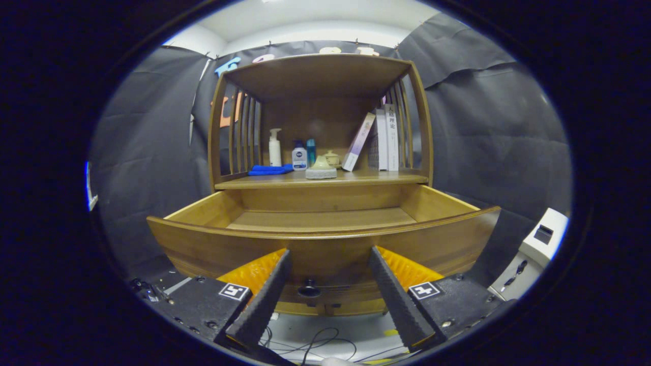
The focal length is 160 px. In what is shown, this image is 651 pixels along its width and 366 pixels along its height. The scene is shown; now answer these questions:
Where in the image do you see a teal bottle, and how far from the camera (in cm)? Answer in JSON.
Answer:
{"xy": [311, 151], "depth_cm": 63.3}

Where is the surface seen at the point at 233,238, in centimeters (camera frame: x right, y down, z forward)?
(-9.3, 5.8, 13.0)

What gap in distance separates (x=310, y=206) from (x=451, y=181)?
805mm

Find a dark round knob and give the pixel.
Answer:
(308,291)

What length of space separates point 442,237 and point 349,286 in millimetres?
118

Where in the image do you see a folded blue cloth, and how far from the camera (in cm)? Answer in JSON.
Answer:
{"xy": [270, 170], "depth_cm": 53.7}

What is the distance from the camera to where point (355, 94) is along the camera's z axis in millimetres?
576

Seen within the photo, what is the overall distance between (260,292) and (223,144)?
1.196 m

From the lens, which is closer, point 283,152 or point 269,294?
point 269,294

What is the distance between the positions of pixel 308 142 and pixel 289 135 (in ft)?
0.357

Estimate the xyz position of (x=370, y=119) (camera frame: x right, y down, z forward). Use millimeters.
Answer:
(133, -253, 494)

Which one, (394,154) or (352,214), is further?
(394,154)

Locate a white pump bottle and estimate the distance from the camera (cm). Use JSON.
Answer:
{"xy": [275, 147], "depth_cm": 58.7}

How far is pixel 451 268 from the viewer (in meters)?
0.147

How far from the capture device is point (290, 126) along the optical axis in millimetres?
642

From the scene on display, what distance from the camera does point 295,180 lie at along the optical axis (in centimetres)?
37.1

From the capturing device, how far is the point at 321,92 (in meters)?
0.560

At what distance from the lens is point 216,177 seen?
1.142ft

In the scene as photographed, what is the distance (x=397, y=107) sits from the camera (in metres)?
0.450

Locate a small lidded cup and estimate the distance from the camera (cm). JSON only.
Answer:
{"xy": [332, 158], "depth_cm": 60.0}

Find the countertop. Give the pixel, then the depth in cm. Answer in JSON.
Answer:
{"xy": [386, 178], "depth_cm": 36.4}

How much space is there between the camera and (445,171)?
786mm

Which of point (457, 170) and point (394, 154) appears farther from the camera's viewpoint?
point (457, 170)
